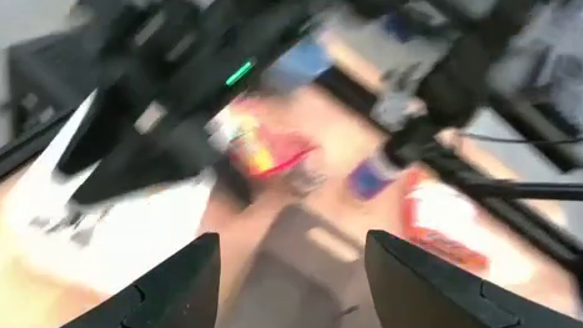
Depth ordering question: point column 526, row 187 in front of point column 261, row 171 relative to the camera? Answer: no
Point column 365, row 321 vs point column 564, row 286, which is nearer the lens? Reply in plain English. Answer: Point column 365, row 321, by the look of it.
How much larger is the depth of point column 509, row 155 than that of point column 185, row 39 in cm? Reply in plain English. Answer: Looks like 64.5 centimetres.
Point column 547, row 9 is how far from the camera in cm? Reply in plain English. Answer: Approximately 46.7 centimetres.
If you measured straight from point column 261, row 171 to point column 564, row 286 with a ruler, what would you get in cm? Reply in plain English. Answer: Close to 57.6 centimetres.
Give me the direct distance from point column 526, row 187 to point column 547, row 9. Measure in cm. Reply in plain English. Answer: Just about 31.8 centimetres.
